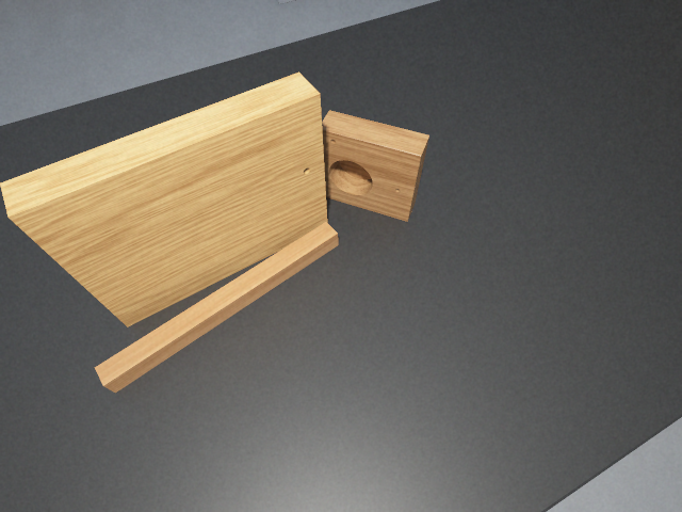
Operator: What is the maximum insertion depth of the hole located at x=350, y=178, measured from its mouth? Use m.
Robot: 0.024 metres.
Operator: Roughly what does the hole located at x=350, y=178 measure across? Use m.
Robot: 0.048 metres.
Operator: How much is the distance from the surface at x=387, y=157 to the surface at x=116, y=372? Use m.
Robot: 0.297 metres.
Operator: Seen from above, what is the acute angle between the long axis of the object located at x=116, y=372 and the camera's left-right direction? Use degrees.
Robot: 39 deg.
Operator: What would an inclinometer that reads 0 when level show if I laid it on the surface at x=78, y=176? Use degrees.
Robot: 0 deg.
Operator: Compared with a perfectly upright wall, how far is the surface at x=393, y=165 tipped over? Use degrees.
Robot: 0 deg.
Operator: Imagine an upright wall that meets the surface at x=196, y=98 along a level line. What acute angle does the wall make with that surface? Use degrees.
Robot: 90 deg.
